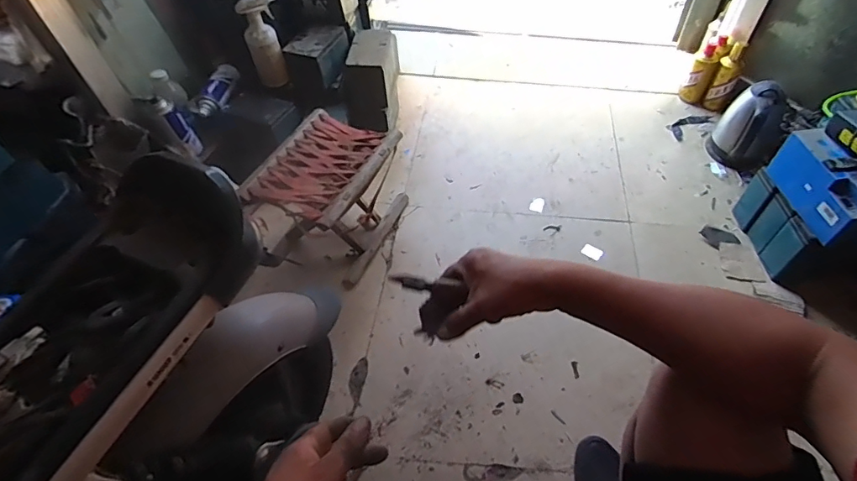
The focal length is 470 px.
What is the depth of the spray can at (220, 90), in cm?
120.1
